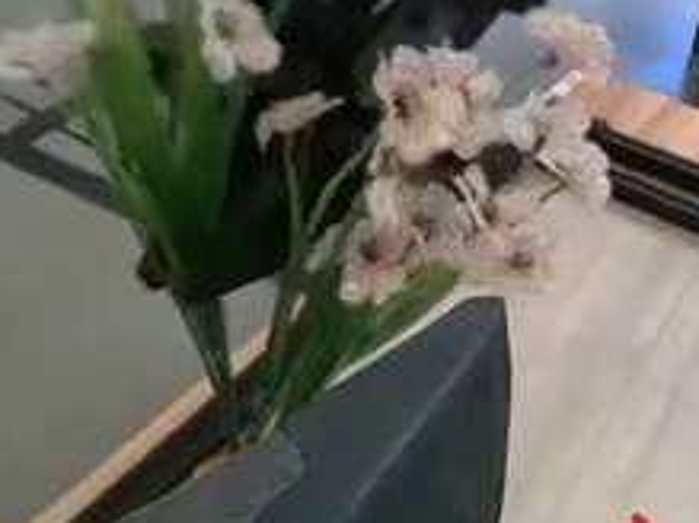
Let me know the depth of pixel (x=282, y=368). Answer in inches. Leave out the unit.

16.2

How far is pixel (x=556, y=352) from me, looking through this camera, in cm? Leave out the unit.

69.9

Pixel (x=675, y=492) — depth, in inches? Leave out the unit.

24.0

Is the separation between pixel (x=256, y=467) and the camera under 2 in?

no

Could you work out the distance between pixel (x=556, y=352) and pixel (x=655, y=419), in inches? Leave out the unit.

3.3

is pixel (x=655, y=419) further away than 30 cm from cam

yes

